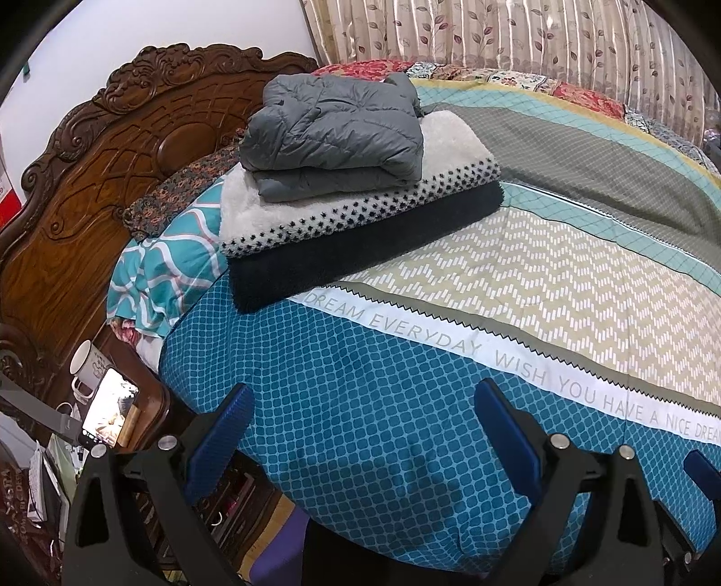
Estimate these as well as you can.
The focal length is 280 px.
Seen from the camera, of the surface at (x=453, y=500) and the bed near (x=542, y=271) the further one is the bed near (x=542, y=271).
The estimated depth of the surface at (x=446, y=269) from the camera is 37.1 centimetres.
The segment joining the bed near (x=542, y=271) and the surface at (x=367, y=234) has a length of 25.8 centimetres.
The camera's distance to the surface at (x=367, y=234) comes out to 39.1 centimetres.
Along the optical axis, the surface at (x=337, y=97) lies beyond the surface at (x=574, y=380) by 13.1 centimetres.
The distance from the surface at (x=337, y=97) to the surface at (x=453, y=500) is 52.8 centimetres.
